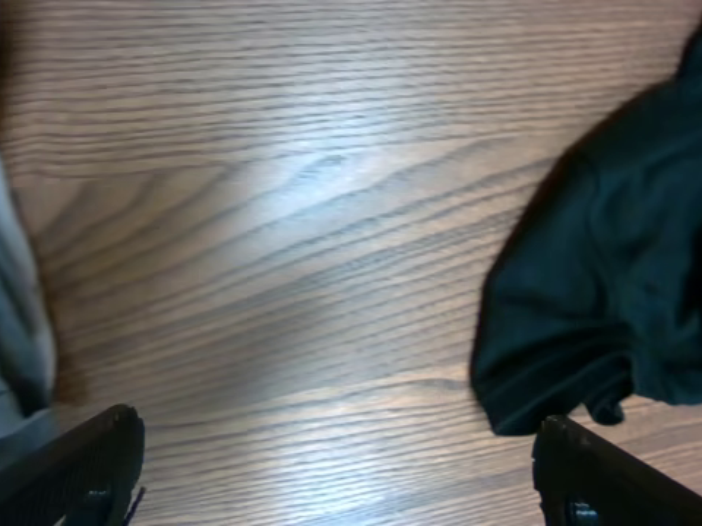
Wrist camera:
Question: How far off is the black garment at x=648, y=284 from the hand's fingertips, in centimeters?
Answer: The black garment is 26.0 centimeters away.

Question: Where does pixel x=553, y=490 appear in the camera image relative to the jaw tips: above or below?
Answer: Pixel x=553, y=490 appears below the jaw tips in the camera image.

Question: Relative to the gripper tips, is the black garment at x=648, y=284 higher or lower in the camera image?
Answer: The black garment at x=648, y=284 is higher in the camera image.

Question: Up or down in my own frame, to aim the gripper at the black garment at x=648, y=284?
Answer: It's down in the gripper's frame.

